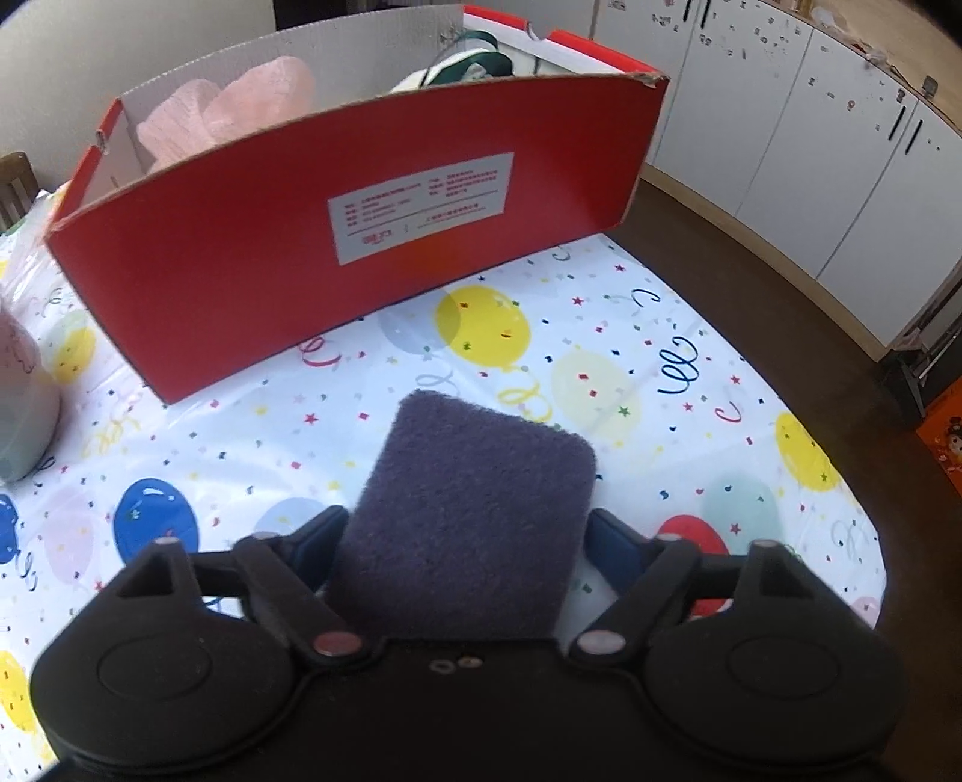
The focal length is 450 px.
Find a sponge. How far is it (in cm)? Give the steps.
Location: (475, 518)
Edges: (358, 501), (572, 564)
Size in the image = sqrt((572 - 358)**2 + (564 - 501)**2) = 223 px
Actual size ~ 6.2 cm
Depth = focal length * actual size / size in the image = 450 * 6.2 / 223 = 12.5 cm
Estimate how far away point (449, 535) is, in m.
0.118
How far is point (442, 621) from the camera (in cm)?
10.8
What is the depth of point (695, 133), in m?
1.273
